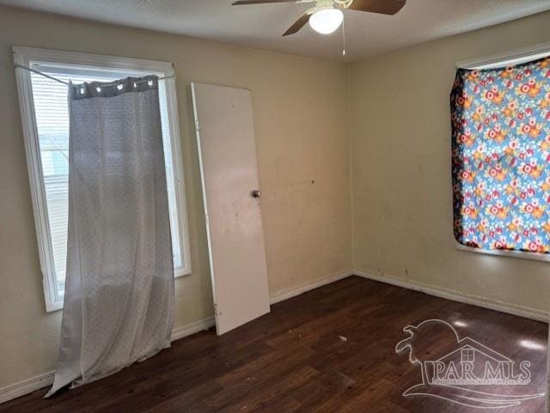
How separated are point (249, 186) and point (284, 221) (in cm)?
59

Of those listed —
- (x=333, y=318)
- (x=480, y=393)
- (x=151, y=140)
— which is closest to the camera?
(x=480, y=393)

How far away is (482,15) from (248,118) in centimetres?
191

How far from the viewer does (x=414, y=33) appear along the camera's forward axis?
304cm

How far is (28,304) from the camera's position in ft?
7.66

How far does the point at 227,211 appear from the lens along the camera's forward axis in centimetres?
310

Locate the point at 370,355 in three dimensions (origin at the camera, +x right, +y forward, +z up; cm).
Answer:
(66, 258, -103)

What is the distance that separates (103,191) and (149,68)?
967 millimetres

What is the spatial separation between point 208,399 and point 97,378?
82cm

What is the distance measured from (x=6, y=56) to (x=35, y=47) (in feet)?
0.54

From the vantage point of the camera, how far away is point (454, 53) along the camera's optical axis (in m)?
3.20

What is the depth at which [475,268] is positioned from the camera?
3.29 metres

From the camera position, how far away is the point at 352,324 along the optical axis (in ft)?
10.1

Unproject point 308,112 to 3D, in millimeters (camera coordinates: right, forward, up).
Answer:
(341, 3764, 949)

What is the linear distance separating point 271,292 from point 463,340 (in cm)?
165

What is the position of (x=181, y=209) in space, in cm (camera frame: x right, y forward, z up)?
(-73, 294, -2)

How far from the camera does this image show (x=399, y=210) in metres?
3.80

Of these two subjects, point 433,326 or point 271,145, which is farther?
point 271,145

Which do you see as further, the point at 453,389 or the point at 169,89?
the point at 169,89

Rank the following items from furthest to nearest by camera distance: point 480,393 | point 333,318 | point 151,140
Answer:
1. point 333,318
2. point 151,140
3. point 480,393

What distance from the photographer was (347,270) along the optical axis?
14.1 ft

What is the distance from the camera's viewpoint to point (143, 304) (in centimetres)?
264

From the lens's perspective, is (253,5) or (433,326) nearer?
(253,5)
